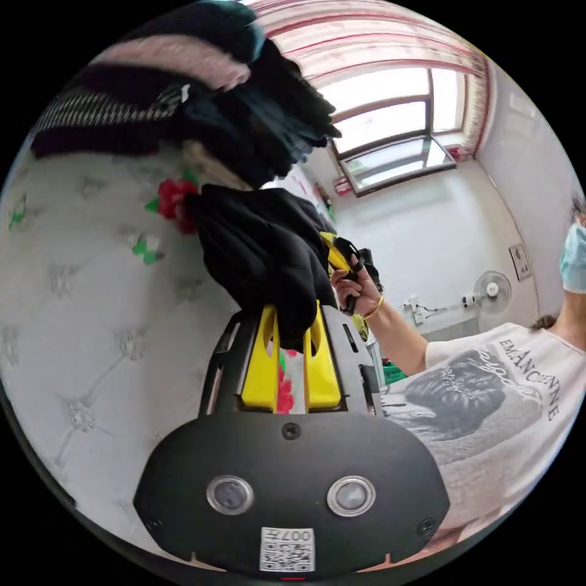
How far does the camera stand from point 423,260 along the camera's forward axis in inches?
74.01

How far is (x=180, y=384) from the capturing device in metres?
0.210

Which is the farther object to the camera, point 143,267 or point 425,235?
point 425,235

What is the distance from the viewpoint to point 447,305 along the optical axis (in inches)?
65.92

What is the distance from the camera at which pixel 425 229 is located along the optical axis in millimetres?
1845

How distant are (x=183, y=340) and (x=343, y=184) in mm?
2735

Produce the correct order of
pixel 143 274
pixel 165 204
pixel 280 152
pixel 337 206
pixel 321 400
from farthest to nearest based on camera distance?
pixel 337 206 → pixel 280 152 → pixel 165 204 → pixel 143 274 → pixel 321 400

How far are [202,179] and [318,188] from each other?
2.365m

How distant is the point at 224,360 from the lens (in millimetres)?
74

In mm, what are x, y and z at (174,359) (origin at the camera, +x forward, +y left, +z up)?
(218, 187, -95)

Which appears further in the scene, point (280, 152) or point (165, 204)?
point (280, 152)

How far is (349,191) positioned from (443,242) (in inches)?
61.19

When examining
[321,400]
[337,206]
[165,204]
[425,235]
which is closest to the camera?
[321,400]

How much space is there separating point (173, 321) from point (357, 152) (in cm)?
292.9

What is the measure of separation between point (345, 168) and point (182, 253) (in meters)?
2.611

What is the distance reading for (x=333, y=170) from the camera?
6.430 ft

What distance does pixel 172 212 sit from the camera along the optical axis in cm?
26.7

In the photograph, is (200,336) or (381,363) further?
(381,363)

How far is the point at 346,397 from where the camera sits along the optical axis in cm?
6.2

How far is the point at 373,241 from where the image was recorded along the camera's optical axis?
7.329 ft

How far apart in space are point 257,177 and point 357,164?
259.7cm

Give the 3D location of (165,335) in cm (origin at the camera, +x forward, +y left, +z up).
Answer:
(21.7, 20.0, -5.8)

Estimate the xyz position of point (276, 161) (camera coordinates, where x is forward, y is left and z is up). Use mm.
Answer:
(376, 50, 368)
